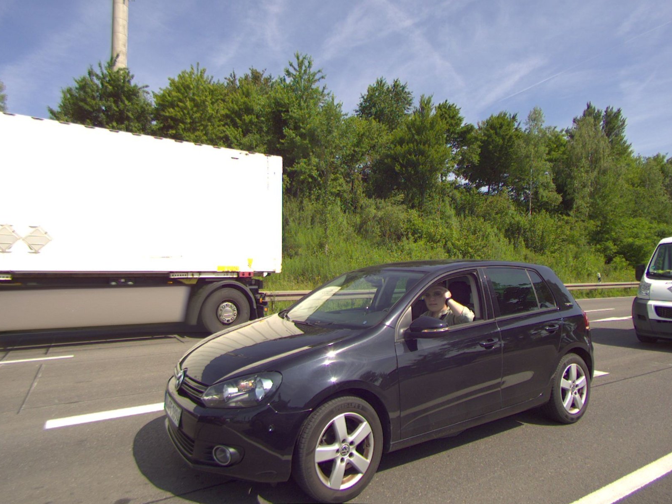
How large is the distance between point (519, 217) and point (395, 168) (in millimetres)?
16039

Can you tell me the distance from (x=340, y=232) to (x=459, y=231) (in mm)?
8277

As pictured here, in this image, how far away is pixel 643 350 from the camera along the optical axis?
723 cm

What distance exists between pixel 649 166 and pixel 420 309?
60370 mm

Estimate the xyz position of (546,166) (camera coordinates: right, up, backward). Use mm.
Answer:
(18770, 7334, -37557)

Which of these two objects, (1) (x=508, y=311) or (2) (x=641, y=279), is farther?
(2) (x=641, y=279)

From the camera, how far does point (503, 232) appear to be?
3541 cm

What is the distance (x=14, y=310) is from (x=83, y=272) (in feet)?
4.26

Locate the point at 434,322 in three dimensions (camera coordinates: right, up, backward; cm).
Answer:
(84, -59, -359)

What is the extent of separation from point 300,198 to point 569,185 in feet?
124

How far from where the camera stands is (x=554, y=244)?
35.5m

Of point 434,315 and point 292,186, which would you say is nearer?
point 434,315

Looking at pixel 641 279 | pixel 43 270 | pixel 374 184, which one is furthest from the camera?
pixel 374 184

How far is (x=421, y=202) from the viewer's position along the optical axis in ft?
107

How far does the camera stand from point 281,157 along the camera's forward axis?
976 cm

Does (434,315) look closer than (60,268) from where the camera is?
Yes

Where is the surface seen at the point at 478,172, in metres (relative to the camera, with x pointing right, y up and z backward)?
(14.57, 7.79, -42.80)

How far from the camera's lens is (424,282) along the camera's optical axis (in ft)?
10.7

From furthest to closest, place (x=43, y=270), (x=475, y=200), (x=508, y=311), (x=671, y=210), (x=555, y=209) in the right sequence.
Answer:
(x=671, y=210) → (x=555, y=209) → (x=475, y=200) → (x=43, y=270) → (x=508, y=311)

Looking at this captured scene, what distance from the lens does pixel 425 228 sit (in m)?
29.7

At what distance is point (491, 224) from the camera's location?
121 ft

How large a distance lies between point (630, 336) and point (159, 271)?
10020 mm

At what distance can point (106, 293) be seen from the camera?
789 centimetres
